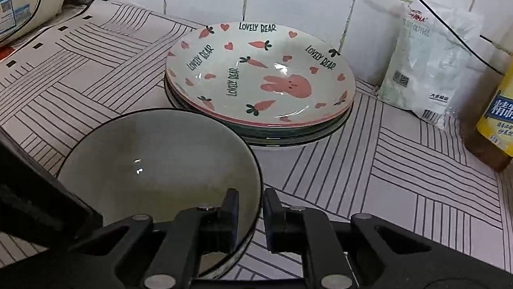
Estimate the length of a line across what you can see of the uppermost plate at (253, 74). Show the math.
True size: about 19.6 cm
Edges: (166, 68), (354, 81)
Apparent size = sqrt((354 - 166)^2 + (81 - 68)^2) = 188 px
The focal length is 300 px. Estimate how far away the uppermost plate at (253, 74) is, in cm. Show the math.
Distance = focal length * true size / apparent size = 300 * 19.6 / 188 = 31.3 cm
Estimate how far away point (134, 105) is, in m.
0.312
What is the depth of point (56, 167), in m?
0.242
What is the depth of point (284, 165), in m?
0.274
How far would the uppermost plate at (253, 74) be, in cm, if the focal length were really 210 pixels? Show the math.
Distance = focal length * true size / apparent size = 210 * 19.6 / 188 = 21.9 cm
